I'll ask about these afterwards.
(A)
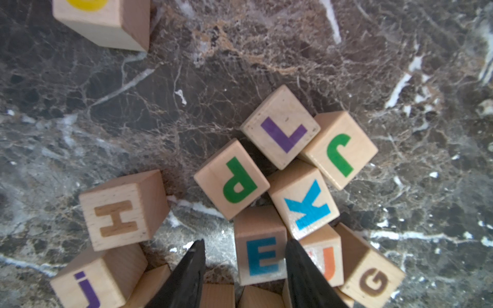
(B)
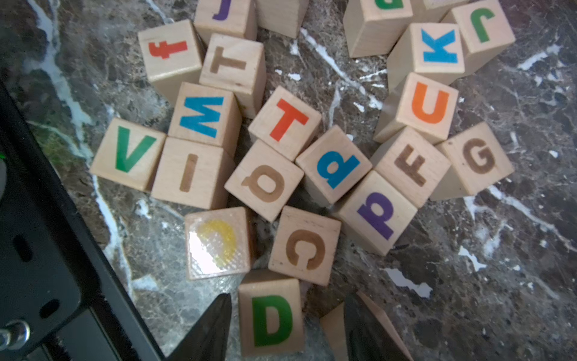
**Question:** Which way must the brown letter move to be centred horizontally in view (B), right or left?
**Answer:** left

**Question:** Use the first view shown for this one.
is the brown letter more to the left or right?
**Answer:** left

